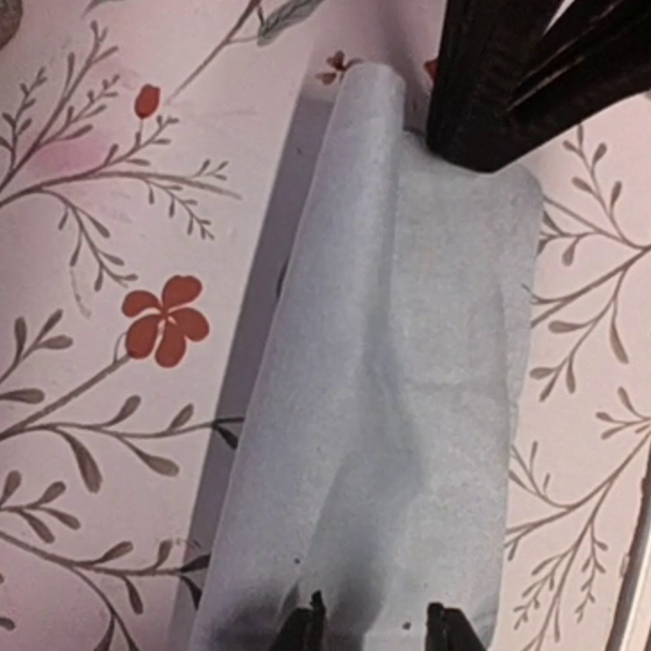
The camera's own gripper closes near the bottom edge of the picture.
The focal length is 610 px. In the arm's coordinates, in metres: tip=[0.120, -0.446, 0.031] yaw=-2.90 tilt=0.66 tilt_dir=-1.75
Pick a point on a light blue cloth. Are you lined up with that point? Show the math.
Light blue cloth: at (367, 498)
Spot straight below the gripper: (351, 604)
Error right in the picture ≈ 0.003 m
Error up in the picture ≈ 0.022 m
Picture right, in the arm's axes = (cos(yaw), sin(yaw)) = (cos(-2.90), sin(-2.90)) = (-0.971, -0.239)
Picture up, in the arm's axes = (-sin(yaw), cos(yaw)) = (0.239, -0.971)
Move = error right × picture right + error up × picture up = 0.003 × (-0.971, -0.239) + 0.022 × (0.239, -0.971) = (0.002, -0.022) m
New position = tip + move = (0.120, -0.446) + (0.002, -0.022) = (0.122, -0.468) m
Length of the move = √(0.002² + (-0.022)²) = 0.022 m
Lined up (within 0.02 m)? 0.022 ≥ 0.02, so no
